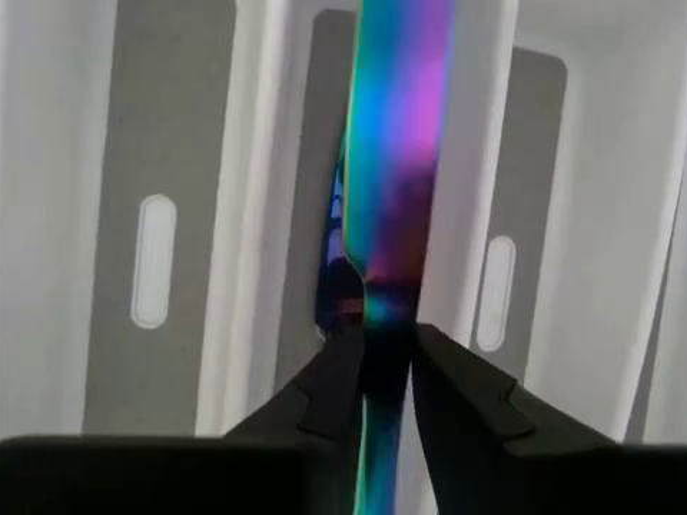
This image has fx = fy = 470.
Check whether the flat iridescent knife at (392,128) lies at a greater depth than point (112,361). No.
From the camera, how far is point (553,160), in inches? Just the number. 6.6
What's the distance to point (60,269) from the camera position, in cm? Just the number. 14.0
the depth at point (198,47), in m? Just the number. 0.143
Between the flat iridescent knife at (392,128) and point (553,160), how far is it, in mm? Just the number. 103
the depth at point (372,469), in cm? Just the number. 9.7
